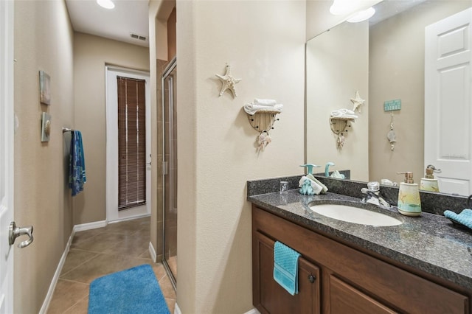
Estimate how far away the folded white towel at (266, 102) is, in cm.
144.3
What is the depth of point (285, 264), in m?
1.18
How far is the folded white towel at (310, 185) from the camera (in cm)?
154.2
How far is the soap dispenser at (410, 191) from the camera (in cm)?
107.4
